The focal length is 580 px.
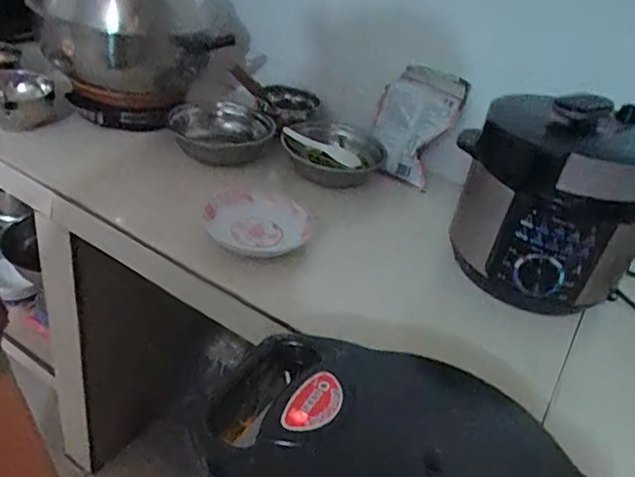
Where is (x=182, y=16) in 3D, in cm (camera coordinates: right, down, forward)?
(-24.1, -39.6, 103.7)

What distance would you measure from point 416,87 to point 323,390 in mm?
698

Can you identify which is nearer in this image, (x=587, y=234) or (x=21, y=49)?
(x=587, y=234)

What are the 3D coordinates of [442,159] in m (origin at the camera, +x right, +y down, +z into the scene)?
(0.212, -0.133, 0.986)

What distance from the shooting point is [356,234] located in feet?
3.69

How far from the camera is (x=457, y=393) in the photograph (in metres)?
0.58

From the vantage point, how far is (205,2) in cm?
105.5

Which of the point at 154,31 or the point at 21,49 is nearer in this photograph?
the point at 154,31

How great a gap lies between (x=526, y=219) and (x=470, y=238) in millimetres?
114

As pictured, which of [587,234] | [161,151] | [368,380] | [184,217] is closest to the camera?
[368,380]

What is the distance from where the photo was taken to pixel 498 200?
0.78 meters

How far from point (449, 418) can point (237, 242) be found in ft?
1.53

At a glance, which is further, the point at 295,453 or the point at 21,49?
the point at 21,49

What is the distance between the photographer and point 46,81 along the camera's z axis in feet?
3.52

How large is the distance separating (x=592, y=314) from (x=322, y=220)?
1.688 feet

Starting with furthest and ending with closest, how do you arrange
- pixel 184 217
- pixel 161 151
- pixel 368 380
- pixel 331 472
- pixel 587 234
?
pixel 161 151 > pixel 184 217 > pixel 587 234 > pixel 368 380 > pixel 331 472

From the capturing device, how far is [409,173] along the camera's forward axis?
108.5 cm

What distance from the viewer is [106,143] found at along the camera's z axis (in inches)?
42.72

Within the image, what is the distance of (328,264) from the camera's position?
1.18 m

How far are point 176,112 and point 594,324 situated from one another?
2.591ft

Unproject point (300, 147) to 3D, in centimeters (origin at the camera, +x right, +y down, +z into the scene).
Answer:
(-3.2, -17.4, 110.5)

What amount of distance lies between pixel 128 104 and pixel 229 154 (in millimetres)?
225

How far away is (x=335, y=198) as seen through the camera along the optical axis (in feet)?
3.65
